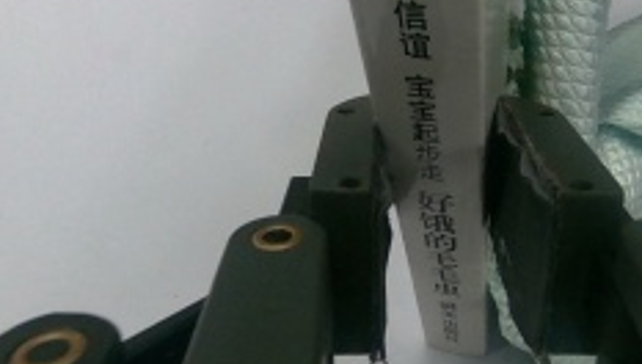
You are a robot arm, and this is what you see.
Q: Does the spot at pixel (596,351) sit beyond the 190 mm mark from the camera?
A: No.
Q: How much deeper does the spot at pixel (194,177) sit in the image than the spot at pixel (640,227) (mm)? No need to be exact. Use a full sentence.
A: Along the optical axis, the spot at pixel (194,177) lies beyond the spot at pixel (640,227) by 131 mm.
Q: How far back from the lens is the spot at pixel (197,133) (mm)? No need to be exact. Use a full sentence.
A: Looking through the camera, the spot at pixel (197,133) is about 214 mm away.
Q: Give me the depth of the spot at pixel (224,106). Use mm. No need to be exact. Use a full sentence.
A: The camera sees the spot at pixel (224,106) at a depth of 220 mm.
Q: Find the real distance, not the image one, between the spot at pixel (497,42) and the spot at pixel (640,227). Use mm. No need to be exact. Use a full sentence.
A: The Euclidean distance from the spot at pixel (497,42) to the spot at pixel (640,227) measures 34 mm.
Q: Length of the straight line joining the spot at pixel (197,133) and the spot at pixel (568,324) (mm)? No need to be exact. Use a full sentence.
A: The 3D distance between the spot at pixel (197,133) and the spot at pixel (568,324) comes to 159 mm.
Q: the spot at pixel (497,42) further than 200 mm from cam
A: No.
